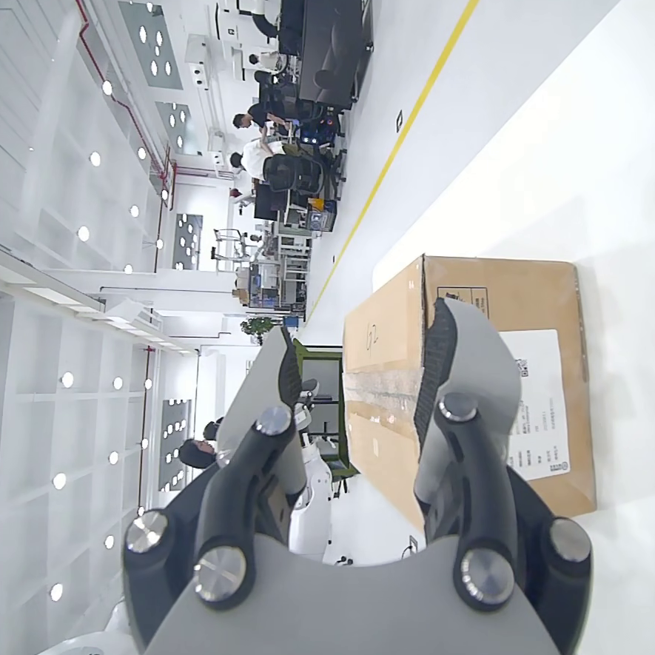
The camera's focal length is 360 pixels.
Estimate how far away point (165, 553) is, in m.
0.07
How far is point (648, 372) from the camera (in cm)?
26.9
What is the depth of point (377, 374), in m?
0.42
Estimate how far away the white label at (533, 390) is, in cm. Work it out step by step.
Actual span ≈ 12.9 cm
Endpoints: (529, 331), (540, 478)
Apparent span = sqrt((540 - 529)^2 + (478 - 331)^2) = 147 px
Distance = focal length * actual span / apparent span = 360 * 12.9 / 147 = 31.6 cm
